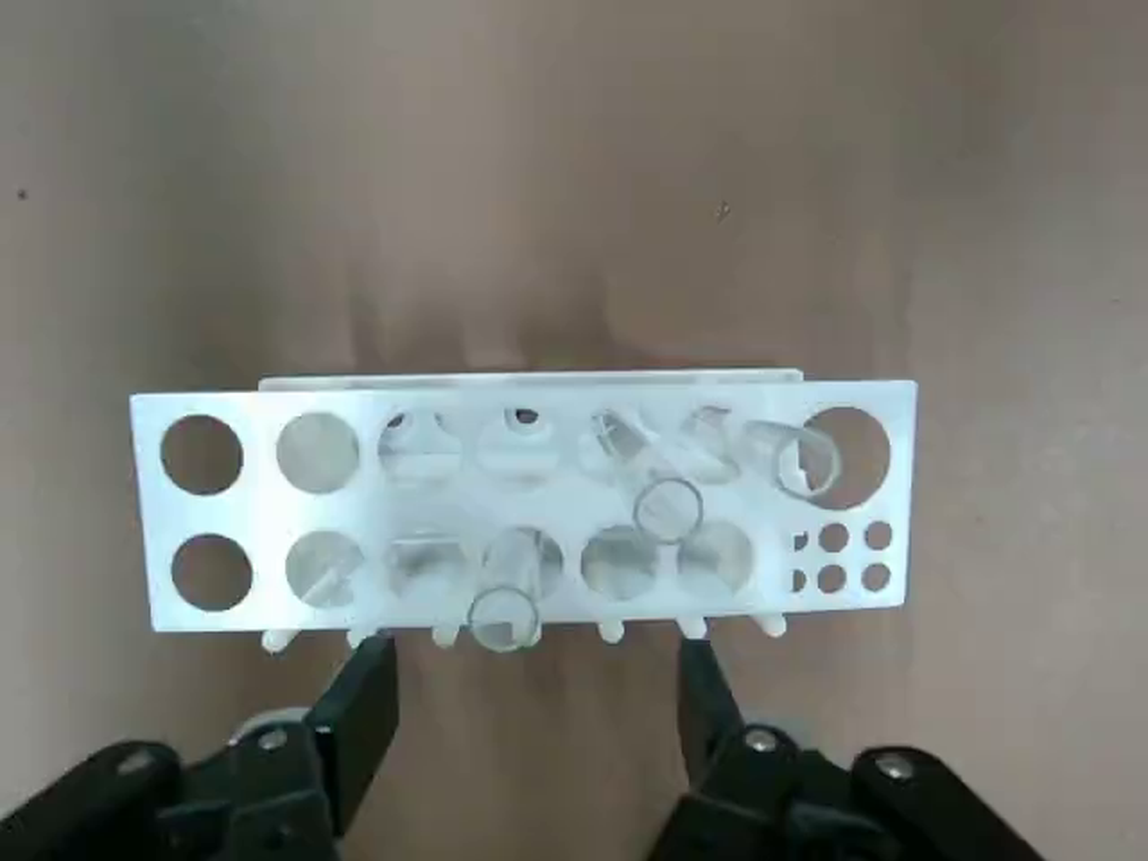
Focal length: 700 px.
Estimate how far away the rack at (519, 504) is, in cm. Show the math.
Actual size: about 21.9 cm
Edge pixels: (142, 519), (910, 504)
Size in pixels = sqrt((910 - 142)^2 + (519 - 504)^2) = 768 px
Depth = focal length * actual size / size in pixels = 700 * 21.9 / 768 = 20.0 cm
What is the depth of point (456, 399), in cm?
19.1
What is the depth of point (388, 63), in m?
0.27
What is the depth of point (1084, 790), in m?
0.32
